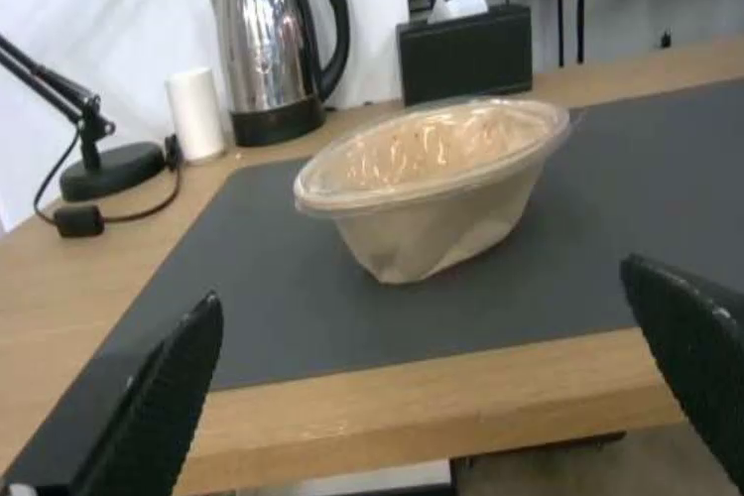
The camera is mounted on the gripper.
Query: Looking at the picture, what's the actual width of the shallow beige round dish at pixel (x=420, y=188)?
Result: 16.6 cm
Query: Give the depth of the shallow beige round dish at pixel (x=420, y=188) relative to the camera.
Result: 27.9 cm
